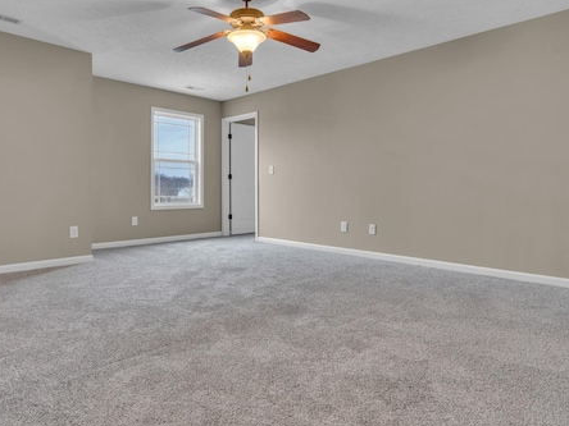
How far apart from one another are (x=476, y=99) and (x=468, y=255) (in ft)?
5.27

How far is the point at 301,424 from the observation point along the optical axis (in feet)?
5.19

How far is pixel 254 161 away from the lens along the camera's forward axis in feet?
25.2

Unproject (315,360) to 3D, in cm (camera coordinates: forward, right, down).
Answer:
(216, 15, 75)

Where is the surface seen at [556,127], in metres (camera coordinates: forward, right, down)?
(3.84, 2.41, -0.77)

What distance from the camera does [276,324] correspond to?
2682 millimetres

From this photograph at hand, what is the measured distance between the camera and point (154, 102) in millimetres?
6160

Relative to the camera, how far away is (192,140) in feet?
22.5

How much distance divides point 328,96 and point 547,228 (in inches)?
118

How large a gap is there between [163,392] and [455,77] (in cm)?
417

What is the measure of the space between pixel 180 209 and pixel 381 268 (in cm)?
349

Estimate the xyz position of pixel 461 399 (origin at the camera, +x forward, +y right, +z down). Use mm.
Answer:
(1816, 729, 774)

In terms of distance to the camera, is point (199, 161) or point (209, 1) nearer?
point (209, 1)

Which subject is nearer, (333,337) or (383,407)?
(383,407)

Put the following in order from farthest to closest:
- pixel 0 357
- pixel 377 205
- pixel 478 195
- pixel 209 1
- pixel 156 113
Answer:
pixel 156 113 → pixel 377 205 → pixel 478 195 → pixel 209 1 → pixel 0 357

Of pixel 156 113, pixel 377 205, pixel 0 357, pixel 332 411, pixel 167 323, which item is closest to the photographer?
pixel 332 411

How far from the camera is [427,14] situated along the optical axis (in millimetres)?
3749

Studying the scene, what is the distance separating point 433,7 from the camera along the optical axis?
3599 mm

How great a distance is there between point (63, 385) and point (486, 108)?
4269 millimetres

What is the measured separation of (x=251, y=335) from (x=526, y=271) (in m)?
2.94

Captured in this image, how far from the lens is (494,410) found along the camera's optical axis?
175cm

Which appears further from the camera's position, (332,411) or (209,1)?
(209,1)

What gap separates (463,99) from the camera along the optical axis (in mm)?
4393
